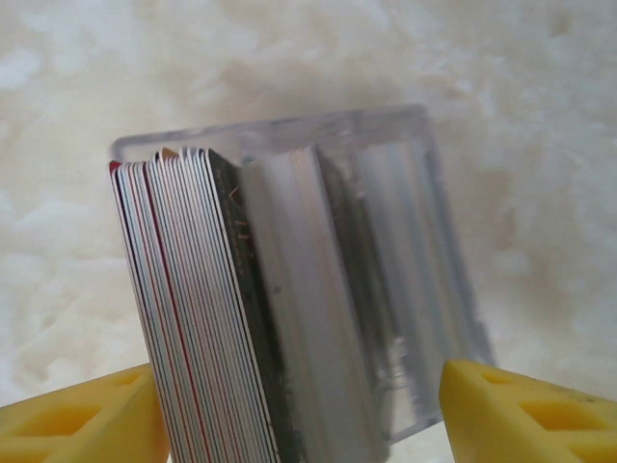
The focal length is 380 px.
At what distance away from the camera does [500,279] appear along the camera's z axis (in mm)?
180

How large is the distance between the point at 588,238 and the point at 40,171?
25.5cm

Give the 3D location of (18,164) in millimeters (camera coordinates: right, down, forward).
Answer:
(-119, -29, 154)

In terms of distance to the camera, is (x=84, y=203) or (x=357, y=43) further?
(x=357, y=43)

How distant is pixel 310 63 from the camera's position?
17.6 cm

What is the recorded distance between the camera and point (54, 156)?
0.514 feet

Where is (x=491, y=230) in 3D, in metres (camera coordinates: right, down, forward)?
(0.088, -0.003, 0.181)

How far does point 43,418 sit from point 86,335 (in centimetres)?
9.4

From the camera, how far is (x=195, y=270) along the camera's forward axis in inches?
3.22

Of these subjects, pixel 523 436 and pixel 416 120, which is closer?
pixel 523 436

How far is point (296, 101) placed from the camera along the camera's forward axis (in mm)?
174

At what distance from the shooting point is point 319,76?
17.6 centimetres

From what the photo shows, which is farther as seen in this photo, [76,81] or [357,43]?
[357,43]

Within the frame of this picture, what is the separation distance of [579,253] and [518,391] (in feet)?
0.49

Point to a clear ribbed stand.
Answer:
[386,280]

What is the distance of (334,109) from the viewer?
0.577 ft

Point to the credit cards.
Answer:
(193, 309)

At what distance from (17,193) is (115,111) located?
0.05m

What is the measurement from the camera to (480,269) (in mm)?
179
